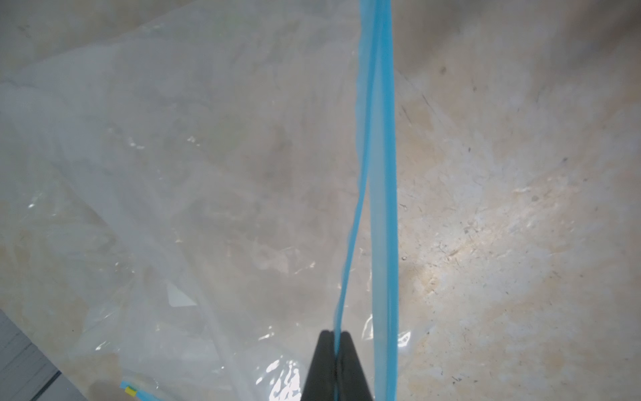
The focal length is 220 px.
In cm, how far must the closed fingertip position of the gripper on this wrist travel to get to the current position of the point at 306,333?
10.9

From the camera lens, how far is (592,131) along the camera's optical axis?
0.377ft

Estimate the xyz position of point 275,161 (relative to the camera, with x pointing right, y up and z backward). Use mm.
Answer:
(-37, 32, -160)

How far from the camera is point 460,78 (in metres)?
0.122

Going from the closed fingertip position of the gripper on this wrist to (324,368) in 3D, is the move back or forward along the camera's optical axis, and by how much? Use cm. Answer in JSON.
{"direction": "back", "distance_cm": 2.4}

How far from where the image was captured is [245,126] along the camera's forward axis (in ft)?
0.520

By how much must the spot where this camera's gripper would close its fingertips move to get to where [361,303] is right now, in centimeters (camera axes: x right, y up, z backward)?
(2.6, -1.6, -7.6)

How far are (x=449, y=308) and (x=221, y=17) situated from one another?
0.237 m

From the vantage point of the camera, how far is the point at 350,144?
145mm

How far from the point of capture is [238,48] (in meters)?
0.145

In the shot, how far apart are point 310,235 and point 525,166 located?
136 millimetres

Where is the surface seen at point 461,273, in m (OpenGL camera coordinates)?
(0.091, -0.040, -0.151)

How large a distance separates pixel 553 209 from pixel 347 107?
0.430ft

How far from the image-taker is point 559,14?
0.106 meters

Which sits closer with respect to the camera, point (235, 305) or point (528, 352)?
point (528, 352)

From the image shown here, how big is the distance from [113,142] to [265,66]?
0.151 meters

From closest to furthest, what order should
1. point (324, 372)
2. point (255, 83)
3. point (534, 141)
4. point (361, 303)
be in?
1. point (324, 372)
2. point (534, 141)
3. point (255, 83)
4. point (361, 303)

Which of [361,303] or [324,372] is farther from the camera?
[361,303]

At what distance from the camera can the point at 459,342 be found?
165 millimetres

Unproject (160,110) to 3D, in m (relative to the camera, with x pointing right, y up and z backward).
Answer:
(-0.127, 0.071, -0.171)

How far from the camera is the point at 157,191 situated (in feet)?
0.626

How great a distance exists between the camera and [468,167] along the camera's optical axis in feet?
0.436

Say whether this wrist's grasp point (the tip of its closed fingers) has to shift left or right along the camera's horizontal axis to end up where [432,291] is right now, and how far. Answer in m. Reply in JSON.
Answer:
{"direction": "right", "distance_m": 0.074}

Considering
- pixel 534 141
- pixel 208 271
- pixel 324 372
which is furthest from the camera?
pixel 208 271

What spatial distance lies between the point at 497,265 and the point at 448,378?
0.096 m

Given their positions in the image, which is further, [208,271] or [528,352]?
[208,271]

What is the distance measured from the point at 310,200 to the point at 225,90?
9.3 centimetres
